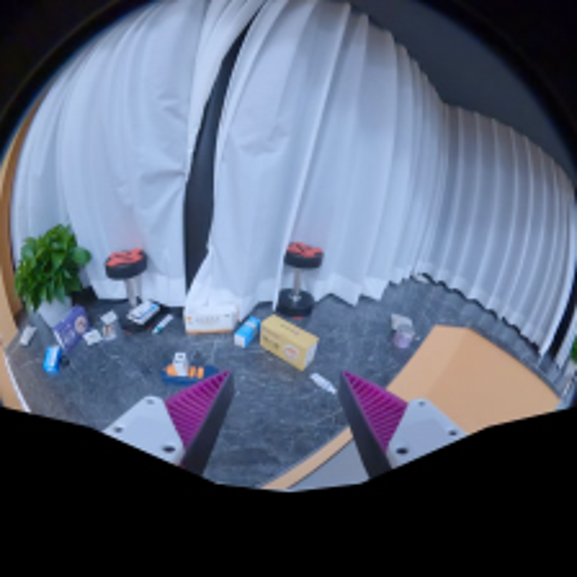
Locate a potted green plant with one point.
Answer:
[50,266]

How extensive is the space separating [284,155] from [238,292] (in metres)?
0.464

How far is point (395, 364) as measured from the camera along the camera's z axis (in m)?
0.719

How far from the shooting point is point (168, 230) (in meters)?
0.620

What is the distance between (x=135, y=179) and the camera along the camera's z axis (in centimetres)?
45.3

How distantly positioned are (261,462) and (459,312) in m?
1.426

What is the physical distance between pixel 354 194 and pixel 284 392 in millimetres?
775

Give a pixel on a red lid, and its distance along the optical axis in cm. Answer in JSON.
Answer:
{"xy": [127, 258], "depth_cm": 59.0}

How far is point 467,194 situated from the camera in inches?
44.91

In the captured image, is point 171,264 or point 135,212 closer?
point 135,212

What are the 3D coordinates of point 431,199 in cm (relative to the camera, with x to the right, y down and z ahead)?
(98.8, -60.9, 124.1)

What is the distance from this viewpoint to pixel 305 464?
1.260 feet

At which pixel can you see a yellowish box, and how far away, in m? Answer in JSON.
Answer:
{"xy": [289, 343], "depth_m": 0.648}

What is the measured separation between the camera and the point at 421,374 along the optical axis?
69.2 cm

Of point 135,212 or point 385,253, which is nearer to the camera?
point 135,212

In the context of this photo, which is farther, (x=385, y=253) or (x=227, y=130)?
(x=385, y=253)

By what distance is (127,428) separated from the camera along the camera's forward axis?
0.202ft

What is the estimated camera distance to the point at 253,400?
539mm

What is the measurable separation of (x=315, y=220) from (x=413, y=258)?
94.1 cm

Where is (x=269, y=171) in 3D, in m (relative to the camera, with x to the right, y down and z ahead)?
(-0.055, -0.326, 0.571)
